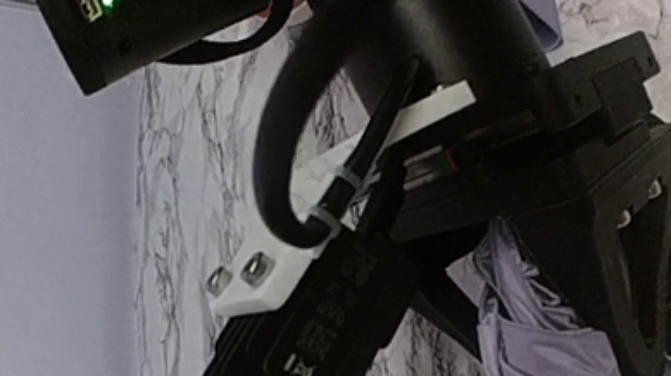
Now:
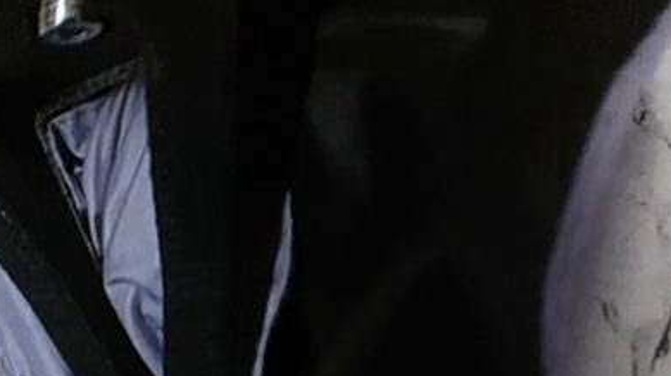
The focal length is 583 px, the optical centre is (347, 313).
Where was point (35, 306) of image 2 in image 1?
moved
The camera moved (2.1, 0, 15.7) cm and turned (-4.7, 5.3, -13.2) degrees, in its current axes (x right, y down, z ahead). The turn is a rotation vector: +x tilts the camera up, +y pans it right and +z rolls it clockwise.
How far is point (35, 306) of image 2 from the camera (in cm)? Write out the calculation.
Same point in image 1: it moved, so can't triangulate
Depth by eye ≈ 7.4 cm
